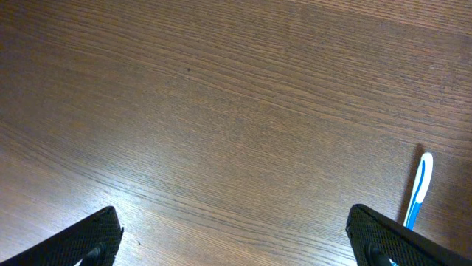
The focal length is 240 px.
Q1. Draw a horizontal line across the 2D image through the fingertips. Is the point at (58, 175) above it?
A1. Yes.

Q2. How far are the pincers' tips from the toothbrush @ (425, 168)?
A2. 0.229 metres.

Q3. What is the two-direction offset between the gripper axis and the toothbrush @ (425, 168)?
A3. Right 0.184 metres / down 0.060 metres.

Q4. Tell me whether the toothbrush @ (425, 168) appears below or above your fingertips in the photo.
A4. Above.

